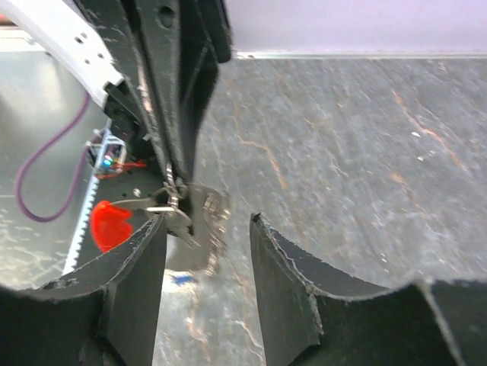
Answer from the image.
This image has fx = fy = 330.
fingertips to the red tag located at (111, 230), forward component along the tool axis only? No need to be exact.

Approx. 3 centimeters.

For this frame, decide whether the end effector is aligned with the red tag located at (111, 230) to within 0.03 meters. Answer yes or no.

No.

